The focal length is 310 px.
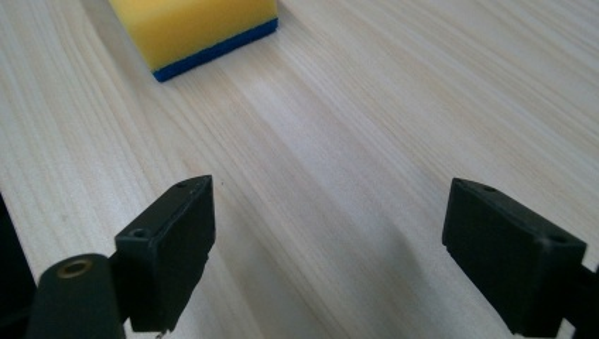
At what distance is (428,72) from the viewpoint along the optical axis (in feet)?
0.496

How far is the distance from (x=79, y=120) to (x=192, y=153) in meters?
0.058

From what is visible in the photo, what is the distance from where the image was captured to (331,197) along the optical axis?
12.5cm

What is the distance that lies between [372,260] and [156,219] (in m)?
0.080

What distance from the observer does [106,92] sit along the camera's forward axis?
147 millimetres

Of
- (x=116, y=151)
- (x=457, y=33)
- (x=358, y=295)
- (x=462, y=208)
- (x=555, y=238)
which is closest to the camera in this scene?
(x=555, y=238)

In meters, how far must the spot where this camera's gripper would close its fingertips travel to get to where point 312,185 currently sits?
0.015

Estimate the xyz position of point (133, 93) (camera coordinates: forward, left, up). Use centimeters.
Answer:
(14.7, 7.9, 3.7)

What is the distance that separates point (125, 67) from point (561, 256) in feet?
0.589

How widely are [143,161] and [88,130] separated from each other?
0.033 meters

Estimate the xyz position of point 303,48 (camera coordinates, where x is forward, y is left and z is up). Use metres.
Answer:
(0.158, -0.002, 0.063)

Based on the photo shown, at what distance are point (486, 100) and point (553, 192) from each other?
4.9 centimetres

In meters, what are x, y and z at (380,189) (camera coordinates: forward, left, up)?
(0.126, -0.034, -0.008)

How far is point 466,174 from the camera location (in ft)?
0.424

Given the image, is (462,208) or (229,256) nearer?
(462,208)

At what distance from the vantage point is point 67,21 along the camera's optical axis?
6.53 inches

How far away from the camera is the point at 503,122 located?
139 mm

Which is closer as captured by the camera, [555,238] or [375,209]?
[555,238]

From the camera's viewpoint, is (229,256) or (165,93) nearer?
(229,256)

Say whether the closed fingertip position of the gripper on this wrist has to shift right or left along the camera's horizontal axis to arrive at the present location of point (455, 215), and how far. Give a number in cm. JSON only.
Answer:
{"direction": "right", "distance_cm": 3.1}

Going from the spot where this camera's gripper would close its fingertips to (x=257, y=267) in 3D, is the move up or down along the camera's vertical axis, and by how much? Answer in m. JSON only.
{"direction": "down", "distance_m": 0.028}

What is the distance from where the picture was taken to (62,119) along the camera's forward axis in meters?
0.141

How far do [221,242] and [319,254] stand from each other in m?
0.038

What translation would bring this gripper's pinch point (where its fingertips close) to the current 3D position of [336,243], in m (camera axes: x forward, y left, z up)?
(0.006, -0.006, -0.020)

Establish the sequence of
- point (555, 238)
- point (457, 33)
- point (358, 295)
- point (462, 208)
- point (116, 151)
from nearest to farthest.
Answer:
point (555, 238) < point (462, 208) < point (358, 295) < point (116, 151) < point (457, 33)

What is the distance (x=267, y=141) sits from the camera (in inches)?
5.35

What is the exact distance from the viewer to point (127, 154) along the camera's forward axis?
134 mm
